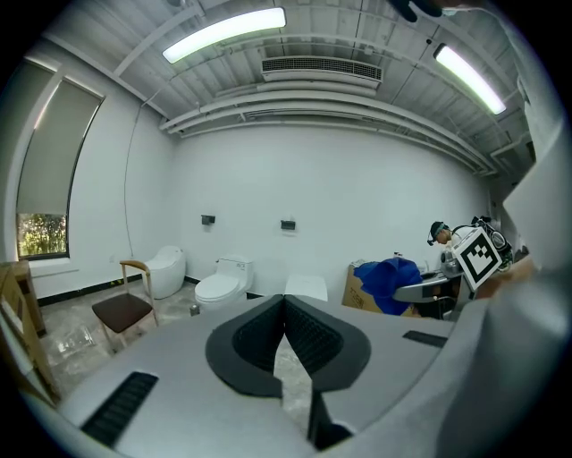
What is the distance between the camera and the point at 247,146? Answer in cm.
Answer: 169.8 centimetres or so.
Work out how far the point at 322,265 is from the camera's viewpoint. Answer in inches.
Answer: Maybe 62.5 inches.
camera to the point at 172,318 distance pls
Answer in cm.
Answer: About 101.8 centimetres.
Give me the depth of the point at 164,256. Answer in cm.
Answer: Looks like 148.9 centimetres.
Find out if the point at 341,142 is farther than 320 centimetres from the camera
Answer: nope
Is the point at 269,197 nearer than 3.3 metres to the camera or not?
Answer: yep
